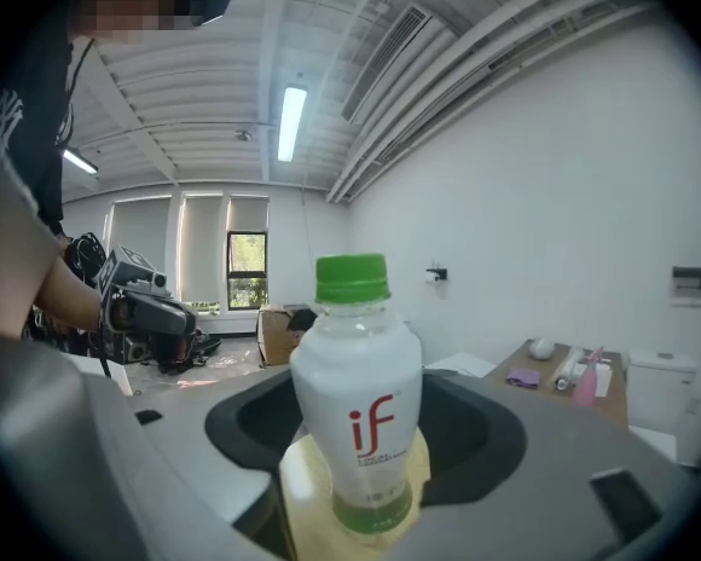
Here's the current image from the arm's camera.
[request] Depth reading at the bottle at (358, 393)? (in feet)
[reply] 0.2 feet
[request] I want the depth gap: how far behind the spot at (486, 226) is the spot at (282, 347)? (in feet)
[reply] 3.0 feet
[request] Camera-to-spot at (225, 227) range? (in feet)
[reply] 9.0 feet
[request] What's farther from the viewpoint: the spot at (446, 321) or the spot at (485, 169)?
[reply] the spot at (446, 321)
